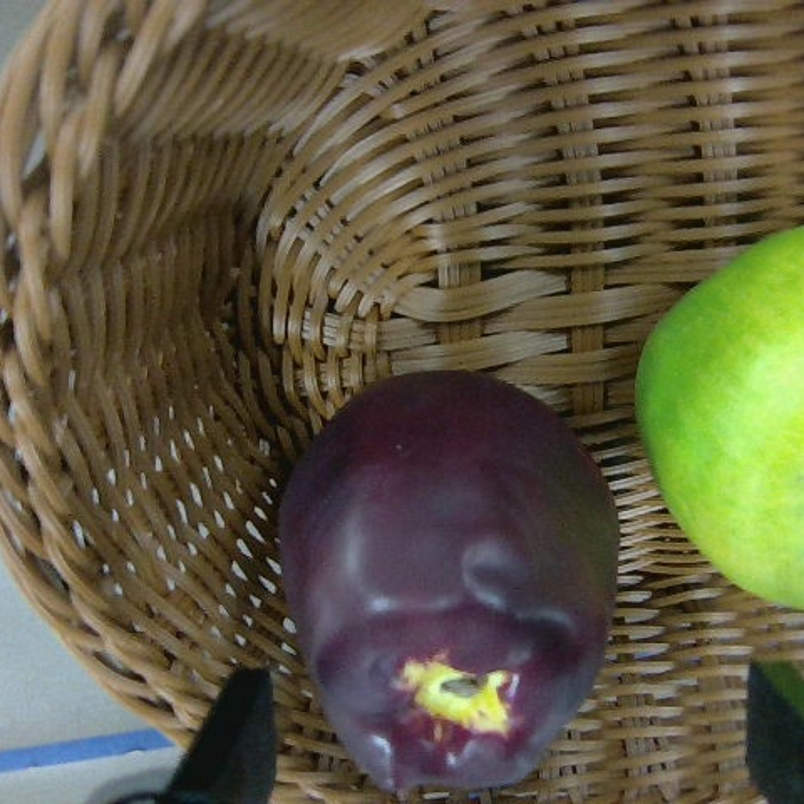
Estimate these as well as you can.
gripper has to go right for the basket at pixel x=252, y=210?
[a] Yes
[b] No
[b] No
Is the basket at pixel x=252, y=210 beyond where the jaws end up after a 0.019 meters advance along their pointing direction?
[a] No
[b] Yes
[b] Yes
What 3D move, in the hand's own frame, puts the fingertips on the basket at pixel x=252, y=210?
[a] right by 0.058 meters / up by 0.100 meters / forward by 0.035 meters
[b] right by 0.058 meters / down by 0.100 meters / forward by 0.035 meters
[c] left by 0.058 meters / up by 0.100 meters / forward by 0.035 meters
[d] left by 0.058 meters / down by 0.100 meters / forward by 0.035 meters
[c] left by 0.058 meters / up by 0.100 meters / forward by 0.035 meters
